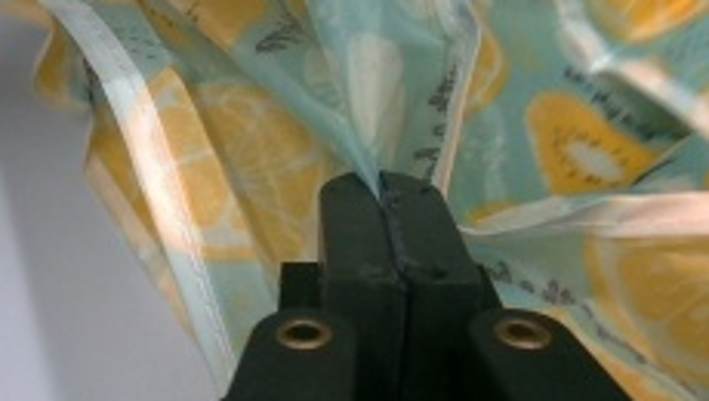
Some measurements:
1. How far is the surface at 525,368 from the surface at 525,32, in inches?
7.1 inches
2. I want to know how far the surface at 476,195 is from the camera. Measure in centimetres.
19.4 centimetres
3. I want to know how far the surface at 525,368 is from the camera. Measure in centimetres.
6.6 centimetres
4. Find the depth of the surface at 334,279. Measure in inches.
3.0 inches
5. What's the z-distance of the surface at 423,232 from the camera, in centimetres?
8.7 centimetres
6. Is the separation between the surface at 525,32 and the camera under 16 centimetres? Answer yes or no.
No
